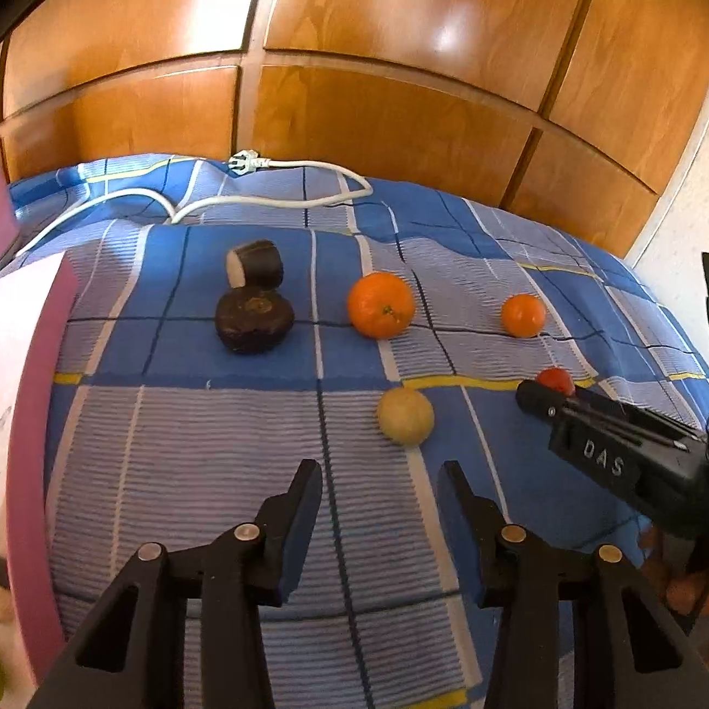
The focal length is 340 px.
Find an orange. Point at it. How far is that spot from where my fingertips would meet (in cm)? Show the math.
Where the fingertips would meet: pixel (377, 466), depth ~ 13.1 cm
Orange: pixel (379, 299), depth ~ 17.9 cm
Forward = object depth - fingertip depth = 17.9 - 13.1 = 4.8 cm
Right of the fingertips ~ 0.1 cm
Down from the fingertips ~ -7.8 cm
Total distance = sqrt(forward**2 + right**2 + down**2) = sqrt(4.8**2 + 0.1**2 + (-7.8)**2) = 9.2 cm
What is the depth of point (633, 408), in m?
0.159
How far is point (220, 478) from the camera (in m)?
0.123
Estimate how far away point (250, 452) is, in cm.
13.5
